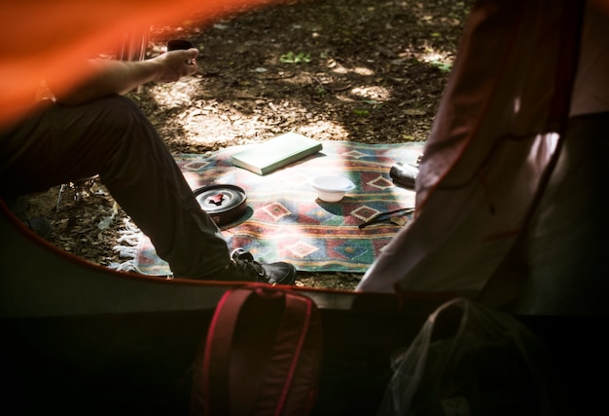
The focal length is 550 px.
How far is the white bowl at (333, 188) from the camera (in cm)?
312.7
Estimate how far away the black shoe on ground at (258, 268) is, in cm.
243.8
